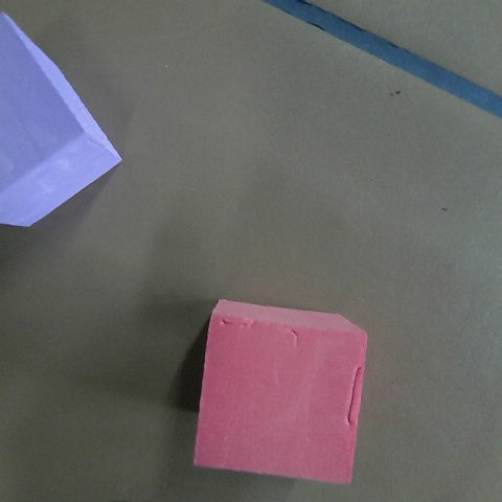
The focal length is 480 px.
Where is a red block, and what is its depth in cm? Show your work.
Location: (279, 405)
Opposite edges: (203, 382), (359, 401)
Span in pixels = √((359 − 203)² + (401 − 382)²) = 157 px
True span ≈ 6.5 cm
Depth = focal length × true span ÷ span in pixels = 480 × 6.5 ÷ 157 = 19.9 cm
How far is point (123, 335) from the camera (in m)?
0.267
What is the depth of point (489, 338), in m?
0.264
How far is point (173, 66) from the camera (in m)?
0.268
